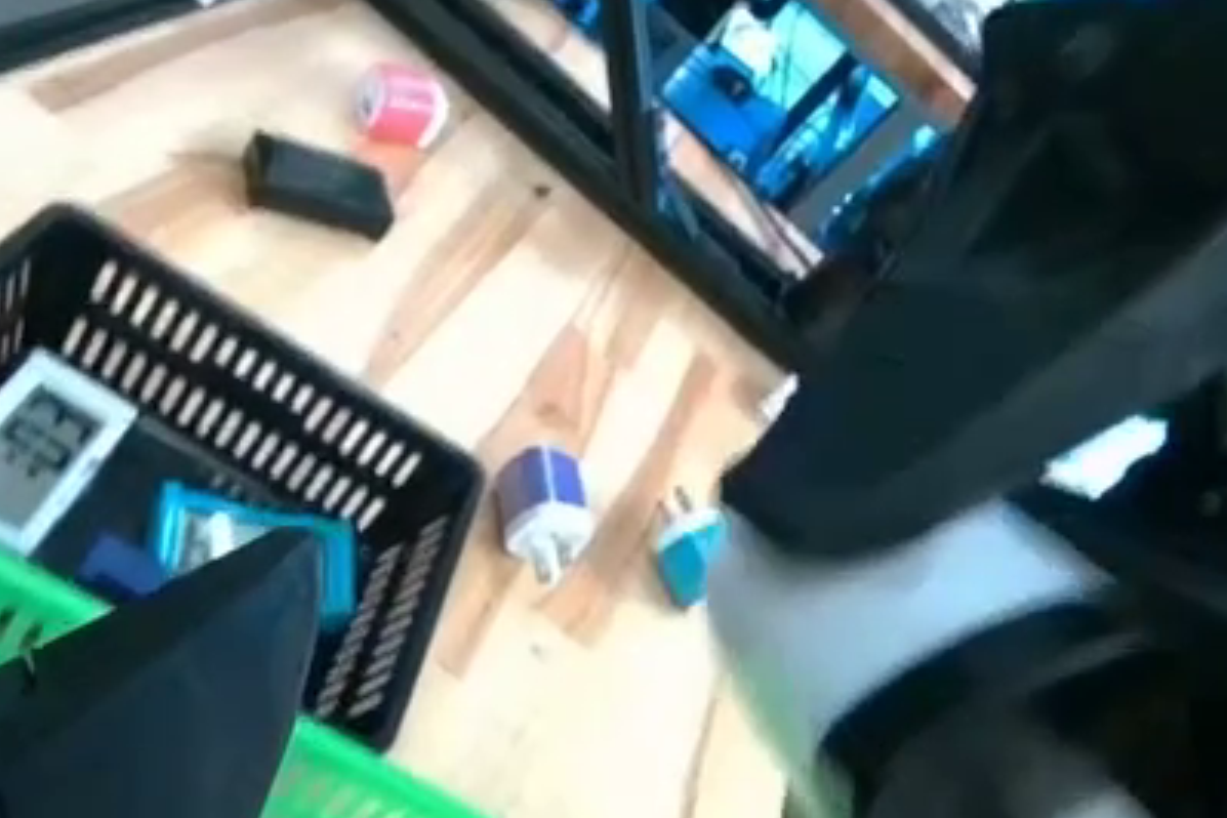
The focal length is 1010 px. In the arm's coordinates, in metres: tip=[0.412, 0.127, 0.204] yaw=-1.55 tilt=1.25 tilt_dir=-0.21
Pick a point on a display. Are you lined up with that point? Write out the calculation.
Display: at (4, 478)
Where the gripper would land if it went straight down: (700, 580)
Gap right in the image: about -0.084 m
Gap up in the image: about 0.122 m
Image right, in the arm's axes = (cos(yaw), sin(yaw)) = (cos(-1.55), sin(-1.55)) = (0.021, -1.000)
Image up, in the arm's axes = (-sin(yaw), cos(yaw)) = (1.000, 0.021)
Move = gap right * image right + gap up * image up = -0.084 * (0.021, -1.000) + 0.122 * (1.000, 0.021) = (0.120, 0.087) m
Target = tip + move = (0.412, 0.127) + (0.120, 0.087) = (0.532, 0.214) m
Length of the move = sqrt(0.120^2 + 0.087^2) = 0.148 m
Lined up (within 0.02 m)? 0.148 >= 0.02, so no
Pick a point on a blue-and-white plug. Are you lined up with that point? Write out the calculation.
Blue-and-white plug: at (693, 524)
Where the gripper would land if it went straight down: (700, 580)
Gap right in the image: about 0.159 m
Gap up in the image: about 0.217 m
Image right, in the arm's axes = (cos(yaw), sin(yaw)) = (cos(-1.55), sin(-1.55)) = (0.021, -1.000)
Image up, in the arm's axes = (-sin(yaw), cos(yaw)) = (1.000, 0.021)
Move = gap right * image right + gap up * image up = 0.159 * (0.021, -1.000) + 0.217 * (1.000, 0.021) = (0.220, -0.154) m
Target = tip + move = (0.412, 0.127) + (0.220, -0.154) = (0.632, -0.027) m
Length of the move = sqrt(0.220^2 + (-0.154)^2) = 0.269 m
Lined up (within 0.02 m)? 0.269 >= 0.02, so no
